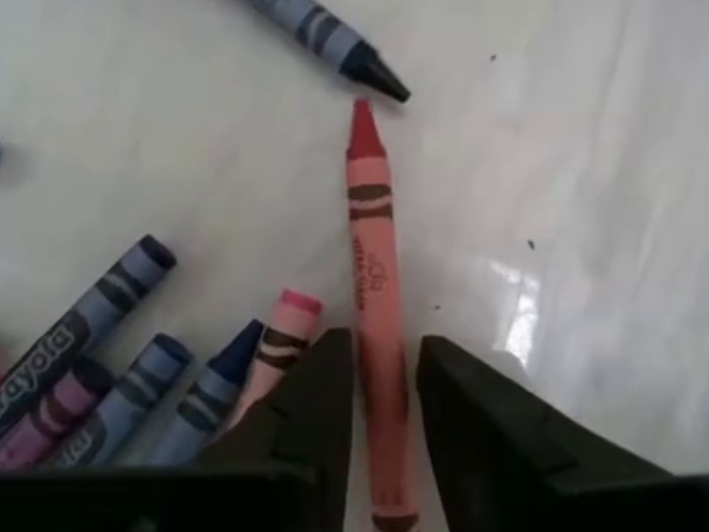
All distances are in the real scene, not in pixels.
The direct distance between the spot at (168, 354) and the spot at (610, 233) works out to 0.087 m.
Along the camera's viewing axis, the spot at (620, 396) is 0.110 m out.
Looking through the camera, the spot at (20, 457) is about 0.099 m away.
From the viewpoint of this photo, the spot at (538, 230) is 0.112 m away.
The z-distance from the camera to the spot at (610, 233) is 0.112 m.
The Euclidean distance from the spot at (620, 396) to the spot at (694, 434) measures 0.016 m.
